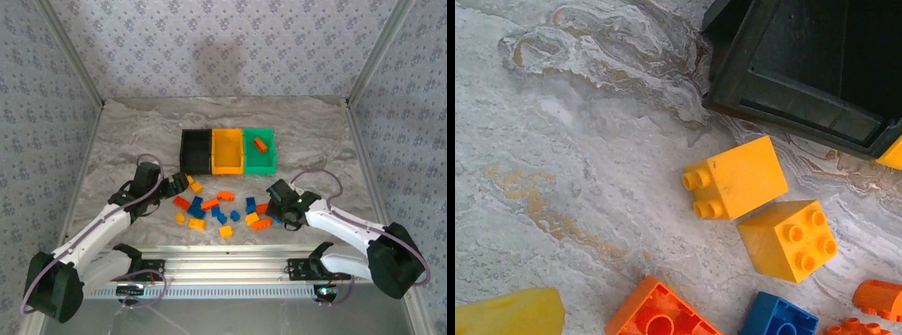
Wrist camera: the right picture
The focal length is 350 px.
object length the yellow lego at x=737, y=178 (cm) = 4.9
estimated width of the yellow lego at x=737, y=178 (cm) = 3.2
